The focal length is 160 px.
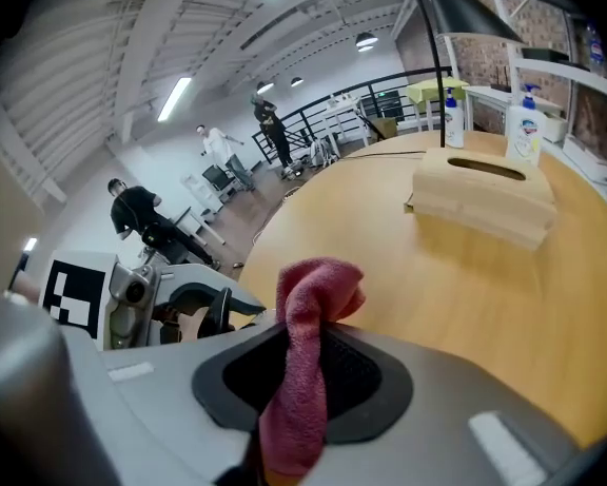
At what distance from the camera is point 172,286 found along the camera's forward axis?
12.0cm

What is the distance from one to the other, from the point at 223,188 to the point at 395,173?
4.178 meters

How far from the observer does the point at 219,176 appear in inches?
144.04

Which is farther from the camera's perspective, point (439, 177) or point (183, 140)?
point (183, 140)

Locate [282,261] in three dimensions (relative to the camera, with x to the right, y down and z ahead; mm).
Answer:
(-44, 40, 336)

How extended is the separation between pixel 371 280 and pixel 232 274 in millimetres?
1826

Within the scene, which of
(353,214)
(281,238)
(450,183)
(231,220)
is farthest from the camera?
(231,220)

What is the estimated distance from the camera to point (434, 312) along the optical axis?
0.494ft

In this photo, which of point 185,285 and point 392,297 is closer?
point 185,285

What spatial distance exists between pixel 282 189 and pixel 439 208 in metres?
2.598

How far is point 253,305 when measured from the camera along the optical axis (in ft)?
0.474

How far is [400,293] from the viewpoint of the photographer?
18.7 centimetres

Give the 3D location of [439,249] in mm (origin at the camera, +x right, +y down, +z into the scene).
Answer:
(202, 9, 192)

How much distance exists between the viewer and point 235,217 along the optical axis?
2.846 meters

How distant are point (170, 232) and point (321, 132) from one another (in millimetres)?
3308

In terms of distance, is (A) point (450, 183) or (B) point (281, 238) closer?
(A) point (450, 183)

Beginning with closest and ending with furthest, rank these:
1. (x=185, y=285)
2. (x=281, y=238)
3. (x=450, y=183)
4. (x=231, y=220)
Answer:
(x=185, y=285) < (x=450, y=183) < (x=281, y=238) < (x=231, y=220)

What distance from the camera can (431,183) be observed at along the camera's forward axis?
196 millimetres

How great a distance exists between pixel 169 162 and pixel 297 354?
475.9cm

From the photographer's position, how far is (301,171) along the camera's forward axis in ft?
8.962

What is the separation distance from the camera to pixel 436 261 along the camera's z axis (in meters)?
0.184

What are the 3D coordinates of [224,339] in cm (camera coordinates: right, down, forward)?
(-4.0, 4.9, 6.9)

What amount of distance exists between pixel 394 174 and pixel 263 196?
8.907 feet
